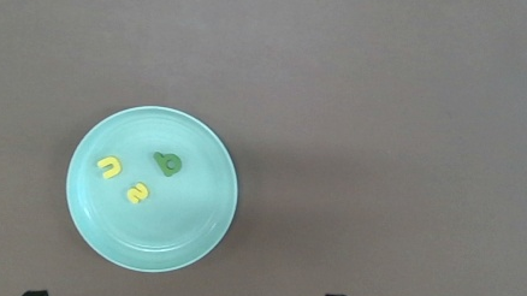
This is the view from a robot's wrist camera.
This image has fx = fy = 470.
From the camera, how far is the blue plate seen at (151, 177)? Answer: 562 mm
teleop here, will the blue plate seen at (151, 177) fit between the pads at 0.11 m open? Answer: no
